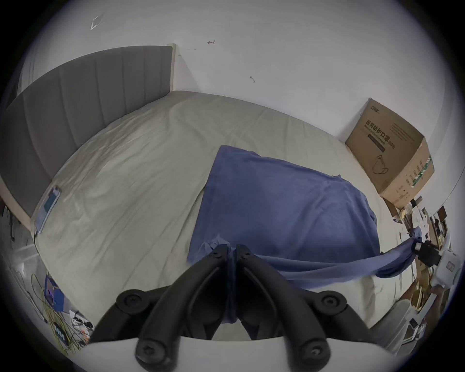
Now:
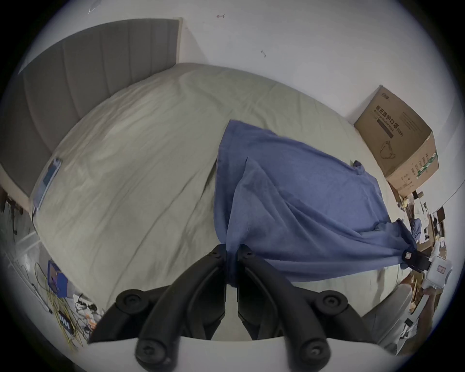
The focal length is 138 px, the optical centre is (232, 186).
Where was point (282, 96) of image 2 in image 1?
[270, 123]
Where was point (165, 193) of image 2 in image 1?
[149, 232]
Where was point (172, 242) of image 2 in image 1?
[154, 274]
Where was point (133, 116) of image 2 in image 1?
[124, 152]
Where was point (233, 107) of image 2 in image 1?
[216, 143]
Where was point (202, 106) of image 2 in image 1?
[187, 143]
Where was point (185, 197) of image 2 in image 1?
[165, 236]
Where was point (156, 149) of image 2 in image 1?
[143, 189]
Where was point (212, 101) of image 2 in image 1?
[197, 136]
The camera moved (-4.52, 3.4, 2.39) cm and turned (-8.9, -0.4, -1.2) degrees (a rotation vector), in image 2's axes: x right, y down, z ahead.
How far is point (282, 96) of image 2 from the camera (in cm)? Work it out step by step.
In image 1: (270, 123)
Lens distortion: too large to triangulate
Depth ≈ 54.8 cm
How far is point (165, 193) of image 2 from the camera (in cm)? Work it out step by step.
In image 1: (149, 232)
Lens distortion: too large to triangulate
Depth ≈ 19.2 cm
